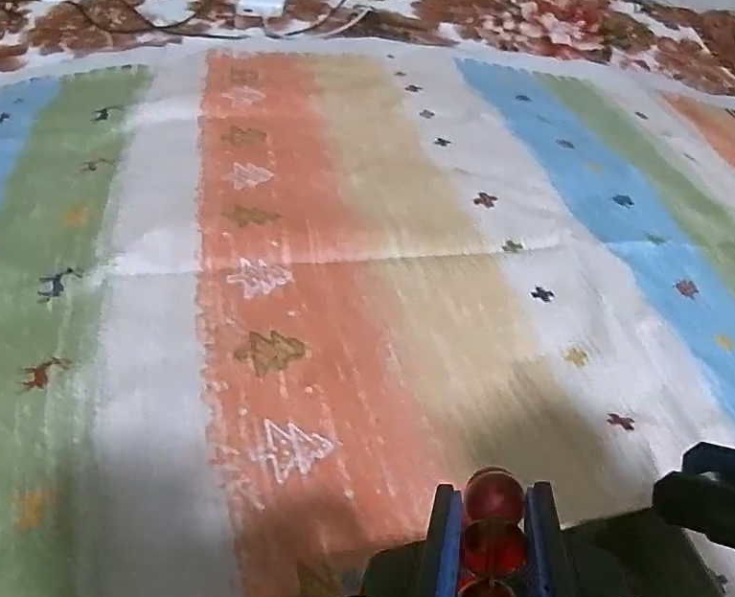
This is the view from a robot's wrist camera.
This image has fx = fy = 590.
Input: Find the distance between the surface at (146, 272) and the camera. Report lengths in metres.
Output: about 0.382 metres
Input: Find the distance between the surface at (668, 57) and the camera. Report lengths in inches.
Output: about 36.2 inches
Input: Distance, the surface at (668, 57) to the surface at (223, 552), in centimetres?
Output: about 106.7 centimetres
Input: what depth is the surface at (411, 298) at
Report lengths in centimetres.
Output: about 39.0 centimetres
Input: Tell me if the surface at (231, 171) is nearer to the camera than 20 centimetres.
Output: no
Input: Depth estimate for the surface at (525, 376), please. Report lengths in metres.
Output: about 0.347 metres
